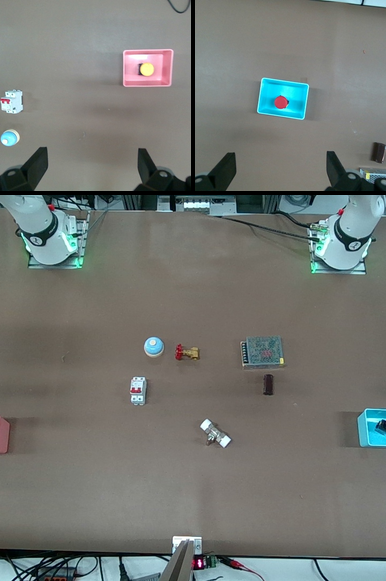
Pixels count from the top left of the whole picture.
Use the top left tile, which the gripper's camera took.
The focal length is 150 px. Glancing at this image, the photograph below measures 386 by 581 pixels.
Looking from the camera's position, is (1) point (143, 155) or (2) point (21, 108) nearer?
(1) point (143, 155)

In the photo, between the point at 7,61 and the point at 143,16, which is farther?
the point at 7,61

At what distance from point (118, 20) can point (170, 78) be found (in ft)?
0.824

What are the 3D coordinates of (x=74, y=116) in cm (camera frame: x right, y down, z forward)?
(-8.0, 7.9, 58.9)

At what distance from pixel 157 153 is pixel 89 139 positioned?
270 mm

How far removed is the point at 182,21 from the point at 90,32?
300 mm

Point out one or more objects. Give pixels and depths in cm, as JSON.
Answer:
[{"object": "pink tray", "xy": [167, 67], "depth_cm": 47.7}]

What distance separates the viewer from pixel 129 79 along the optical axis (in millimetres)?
534

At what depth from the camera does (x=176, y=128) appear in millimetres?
549

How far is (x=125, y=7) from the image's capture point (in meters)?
0.490

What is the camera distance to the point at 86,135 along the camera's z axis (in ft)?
1.968

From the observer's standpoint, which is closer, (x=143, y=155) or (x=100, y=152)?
(x=143, y=155)

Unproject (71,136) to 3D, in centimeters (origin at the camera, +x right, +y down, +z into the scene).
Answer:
(-9.2, 16.0, 60.8)

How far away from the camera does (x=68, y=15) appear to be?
51.7 centimetres

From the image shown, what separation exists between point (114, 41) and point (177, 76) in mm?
250

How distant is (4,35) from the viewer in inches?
21.95

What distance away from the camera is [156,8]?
0.478 metres

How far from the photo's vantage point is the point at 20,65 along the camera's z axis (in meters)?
0.574
